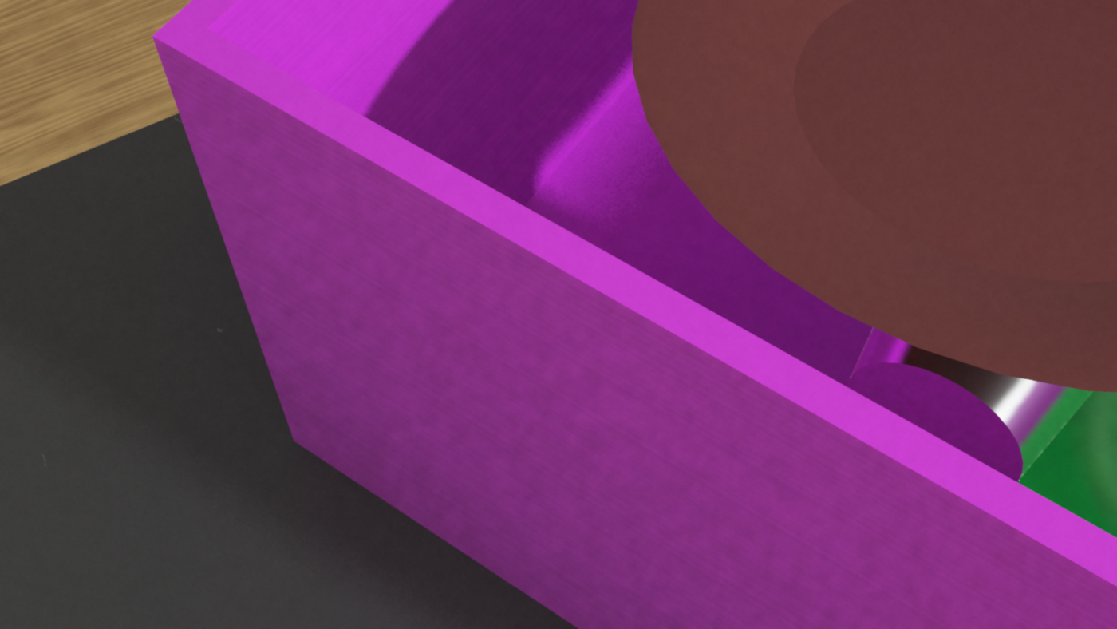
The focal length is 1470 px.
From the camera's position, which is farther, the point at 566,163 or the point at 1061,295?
the point at 566,163

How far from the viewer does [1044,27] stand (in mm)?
446

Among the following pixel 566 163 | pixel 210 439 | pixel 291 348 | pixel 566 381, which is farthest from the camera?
pixel 566 163

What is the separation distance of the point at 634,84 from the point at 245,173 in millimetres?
280

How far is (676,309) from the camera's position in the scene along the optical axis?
12.63 inches

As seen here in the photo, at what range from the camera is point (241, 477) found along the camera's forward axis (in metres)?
0.54

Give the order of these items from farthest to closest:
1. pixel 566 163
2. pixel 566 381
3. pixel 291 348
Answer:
pixel 566 163 → pixel 291 348 → pixel 566 381

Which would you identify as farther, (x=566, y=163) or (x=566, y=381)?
(x=566, y=163)

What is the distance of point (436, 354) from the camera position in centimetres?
40.6

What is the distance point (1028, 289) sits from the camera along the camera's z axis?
1.213 ft

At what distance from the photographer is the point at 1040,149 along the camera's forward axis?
1.341ft

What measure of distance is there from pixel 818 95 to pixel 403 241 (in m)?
0.13

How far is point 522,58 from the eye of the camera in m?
0.53

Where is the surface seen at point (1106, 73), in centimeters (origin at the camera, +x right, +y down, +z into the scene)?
(16.2, -7.1, 43.3)

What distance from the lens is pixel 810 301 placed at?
579 millimetres

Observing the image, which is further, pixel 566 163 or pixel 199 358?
pixel 566 163

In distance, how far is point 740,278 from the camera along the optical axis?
58.5 centimetres

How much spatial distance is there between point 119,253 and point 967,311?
370mm

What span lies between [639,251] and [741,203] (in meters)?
0.22

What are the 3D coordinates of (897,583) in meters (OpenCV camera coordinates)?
(0.079, 0.062, 0.341)

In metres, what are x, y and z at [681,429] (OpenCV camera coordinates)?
(0.029, 0.027, 0.349)

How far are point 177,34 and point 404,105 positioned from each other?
11.8cm

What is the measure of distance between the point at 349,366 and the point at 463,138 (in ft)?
0.36
